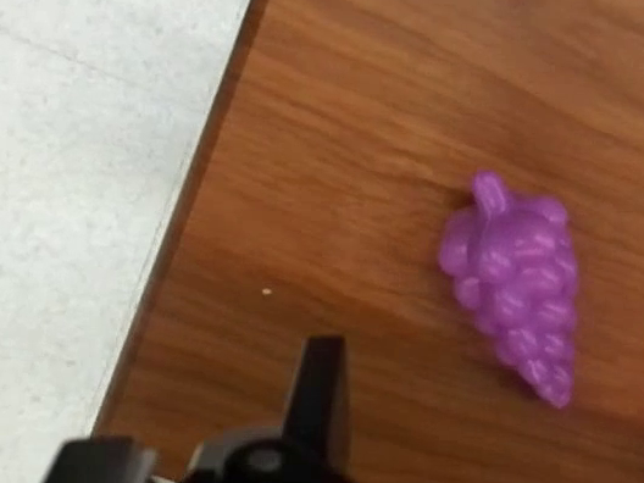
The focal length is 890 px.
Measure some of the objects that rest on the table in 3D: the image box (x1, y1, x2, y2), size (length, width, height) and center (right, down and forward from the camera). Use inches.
purple toy grape bunch: [439, 171, 578, 409], [3.1, 1.5, 1.5], [2.4, 0.6, 11.0] in

